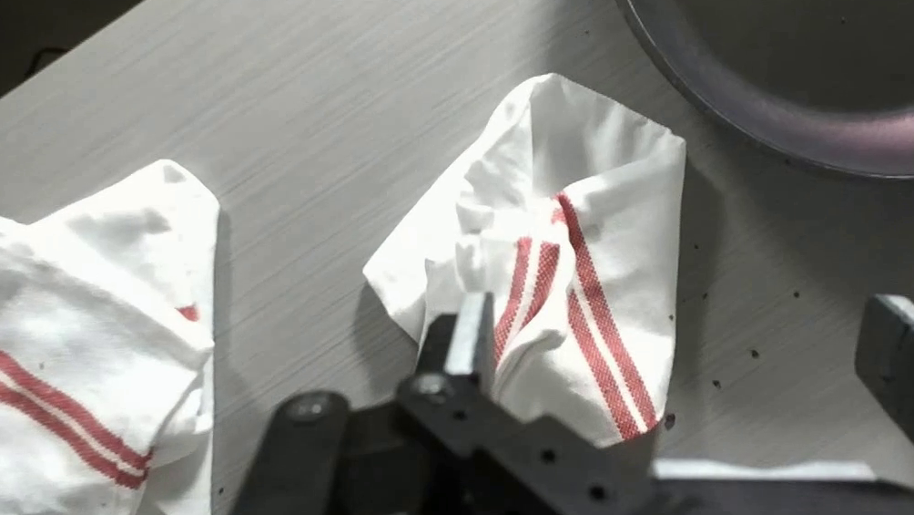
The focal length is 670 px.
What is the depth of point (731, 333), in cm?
38.7
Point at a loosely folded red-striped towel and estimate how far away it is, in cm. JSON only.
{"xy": [57, 324], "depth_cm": 36.1}
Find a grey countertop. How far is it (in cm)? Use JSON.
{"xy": [266, 77], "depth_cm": 37.4}
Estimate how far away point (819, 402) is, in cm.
39.1
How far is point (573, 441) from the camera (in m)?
0.093
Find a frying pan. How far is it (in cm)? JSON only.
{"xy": [858, 60], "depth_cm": 36.5}
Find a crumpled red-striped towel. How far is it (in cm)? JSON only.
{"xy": [621, 260], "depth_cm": 35.6}
